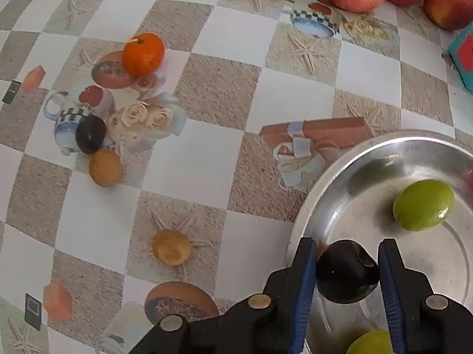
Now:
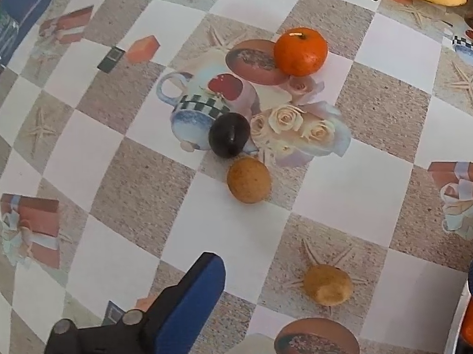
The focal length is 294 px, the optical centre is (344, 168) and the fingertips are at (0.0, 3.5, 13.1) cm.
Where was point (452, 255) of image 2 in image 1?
[293, 210]
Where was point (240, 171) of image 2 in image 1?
[95, 160]
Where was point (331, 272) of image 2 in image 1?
[168, 234]
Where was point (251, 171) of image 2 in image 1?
[103, 159]
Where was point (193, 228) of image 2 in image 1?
[75, 218]
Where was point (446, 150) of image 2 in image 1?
[281, 113]
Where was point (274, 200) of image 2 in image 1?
[127, 182]
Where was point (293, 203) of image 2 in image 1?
[142, 182]
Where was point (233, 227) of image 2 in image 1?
[100, 210]
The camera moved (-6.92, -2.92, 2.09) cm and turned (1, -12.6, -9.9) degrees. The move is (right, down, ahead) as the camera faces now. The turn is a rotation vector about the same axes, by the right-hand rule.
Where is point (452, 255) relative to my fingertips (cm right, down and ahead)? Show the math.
In image 1: (293, 210)
Lens distortion: too large to triangulate
Depth by eye ≈ 18.7 cm
Right of the camera ≈ 7.4 cm
Down from the camera ≈ 6.0 cm
Offset = (right, down, depth) − fingertips = (7.4, 6.0, 18.7) − (0.0, 3.5, 13.1) = (7.4, 2.5, 5.6) cm
If I closed now, would that point be between the fingertips? no
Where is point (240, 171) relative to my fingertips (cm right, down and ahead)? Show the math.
In image 1: (95, 160)
Lens distortion: too large to triangulate
Depth by eye ≈ 15.3 cm
Right of the camera ≈ -5.6 cm
Down from the camera ≈ 0.1 cm
Offset = (right, down, depth) − fingertips = (-5.6, 0.1, 15.3) − (0.0, 3.5, 13.1) = (-5.6, -3.4, 2.2) cm
If I closed now, would that point be between the fingertips? no
